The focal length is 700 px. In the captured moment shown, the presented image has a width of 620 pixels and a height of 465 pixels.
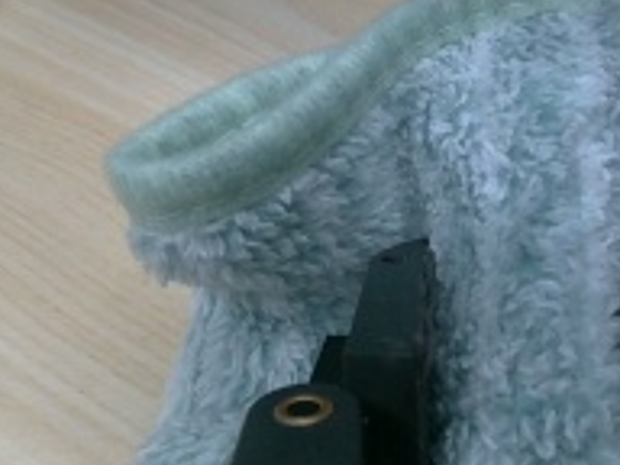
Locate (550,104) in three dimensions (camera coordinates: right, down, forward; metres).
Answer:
(0.032, -0.017, 0.091)

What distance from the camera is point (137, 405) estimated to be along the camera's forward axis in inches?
5.26

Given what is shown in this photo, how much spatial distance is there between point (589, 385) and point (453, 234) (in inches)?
1.04

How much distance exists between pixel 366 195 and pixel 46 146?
9.7cm

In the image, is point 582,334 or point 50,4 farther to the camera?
point 50,4

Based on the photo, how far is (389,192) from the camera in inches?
3.75

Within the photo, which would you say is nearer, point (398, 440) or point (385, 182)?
point (398, 440)

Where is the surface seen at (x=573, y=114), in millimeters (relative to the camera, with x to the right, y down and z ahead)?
(35, -16, 89)

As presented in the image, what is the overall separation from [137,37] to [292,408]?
0.14 meters

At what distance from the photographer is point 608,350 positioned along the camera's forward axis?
0.07 metres

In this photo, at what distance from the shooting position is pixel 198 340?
0.11 m

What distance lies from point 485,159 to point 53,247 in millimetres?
98

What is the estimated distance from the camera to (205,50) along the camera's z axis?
0.583ft

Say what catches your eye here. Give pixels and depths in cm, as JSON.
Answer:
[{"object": "cloth", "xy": [534, 398], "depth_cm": 7.2}]

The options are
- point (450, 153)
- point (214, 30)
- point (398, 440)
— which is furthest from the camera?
point (214, 30)

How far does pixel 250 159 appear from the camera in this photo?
3.69 inches

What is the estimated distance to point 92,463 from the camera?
12.9 centimetres

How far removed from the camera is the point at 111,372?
138mm
